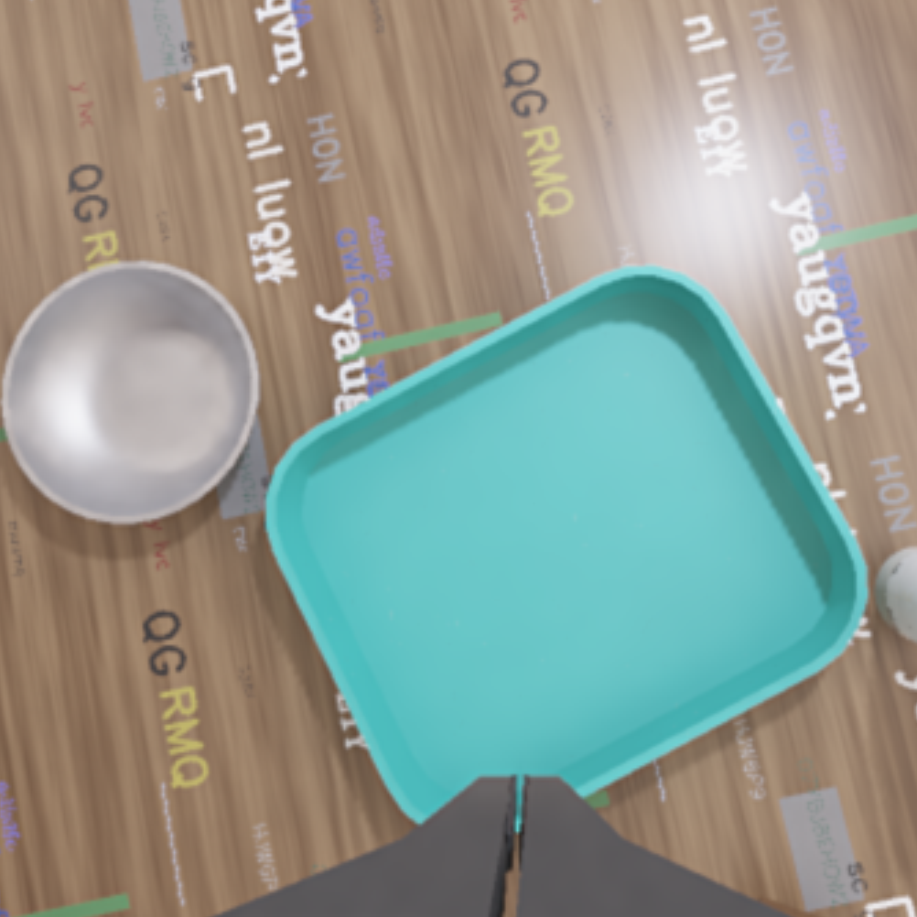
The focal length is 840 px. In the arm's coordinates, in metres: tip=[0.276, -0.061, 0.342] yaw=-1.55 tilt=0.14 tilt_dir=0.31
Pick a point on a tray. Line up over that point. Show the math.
Tray: pixel (564, 544)
Going straight down, the gripper lands at: (562, 586)
Gap right in the picture ≈ 0.001 m
Gap up in the picture ≈ 0.019 m
Picture right, in the arm's axes = (cos(yaw), sin(yaw)) = (cos(-1.55), sin(-1.55)) = (0.021, -1.000)
Picture up, in the arm's axes = (-sin(yaw), cos(yaw)) = (1.000, 0.021)
Move = gap right * picture right + gap up * picture up = 0.001 * (0.021, -1.000) + 0.019 * (1.000, 0.021) = (0.019, -0.001) m
New position = tip + move = (0.276, -0.061) + (0.019, -0.001) = (0.295, -0.062) m
Distance to move = sqrt(0.019^2 + (-0.001)^2) = 0.019 m
Already lined up (within 0.02 m)? 0.019 < 0.02, so yes
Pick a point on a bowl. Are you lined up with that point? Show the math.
Bowl: pixel (130, 391)
Going straight down, the gripper lands at: (562, 586)
Gap right in the picture ≈ -0.214 m
Gap up in the picture ≈ 0.094 m
Picture right, in the arm's axes = (cos(yaw), sin(yaw)) = (cos(-1.55), sin(-1.55)) = (0.021, -1.000)
Picture up, in the arm's axes = (-sin(yaw), cos(yaw)) = (1.000, 0.021)
Move = gap right * picture right + gap up * picture up = -0.214 * (0.021, -1.000) + 0.094 * (1.000, 0.021) = (0.090, 0.216) m
New position = tip + move = (0.276, -0.061) + (0.090, 0.216) = (0.366, 0.155) m
Distance to move = sqrt(0.090^2 + 0.216^2) = 0.234 m
Lined up (within 0.02 m)? 0.234 >= 0.02, so no
